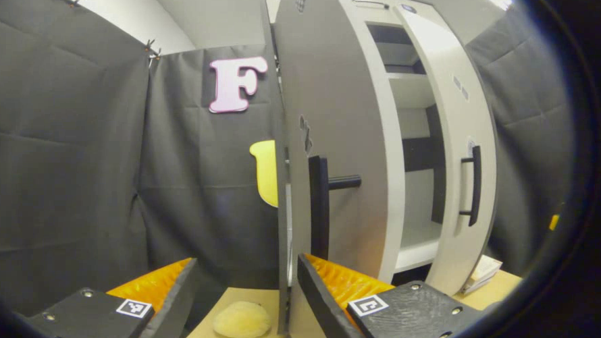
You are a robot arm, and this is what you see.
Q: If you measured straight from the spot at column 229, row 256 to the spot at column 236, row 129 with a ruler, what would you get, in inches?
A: 25.9 in
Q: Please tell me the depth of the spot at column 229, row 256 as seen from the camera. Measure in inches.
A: 33.8 in
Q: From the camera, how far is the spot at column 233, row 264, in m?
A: 0.864 m
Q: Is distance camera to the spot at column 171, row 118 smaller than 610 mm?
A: No
